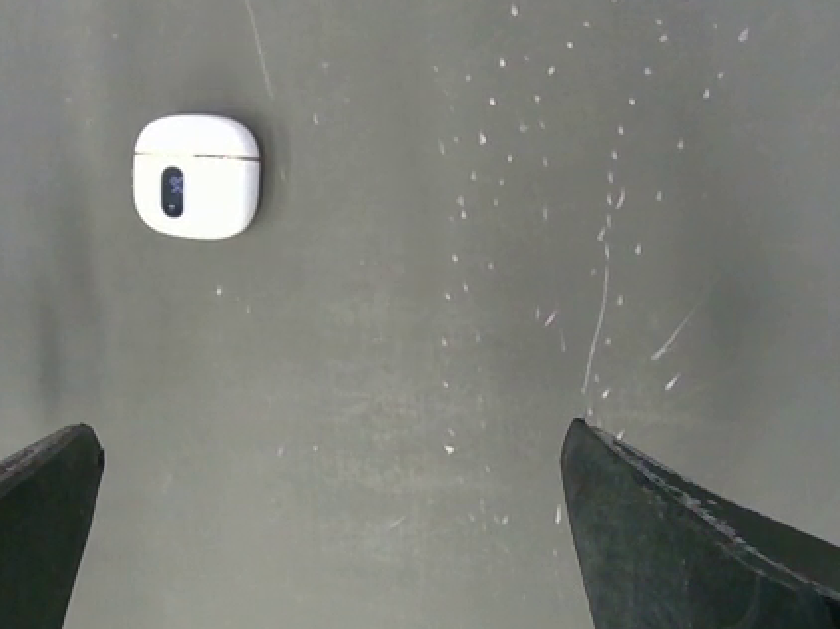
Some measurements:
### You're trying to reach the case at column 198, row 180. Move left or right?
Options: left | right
left

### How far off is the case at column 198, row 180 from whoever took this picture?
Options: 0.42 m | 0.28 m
0.28 m

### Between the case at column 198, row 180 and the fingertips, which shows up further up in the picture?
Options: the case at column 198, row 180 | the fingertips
the case at column 198, row 180

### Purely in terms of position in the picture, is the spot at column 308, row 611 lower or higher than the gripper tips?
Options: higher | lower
lower

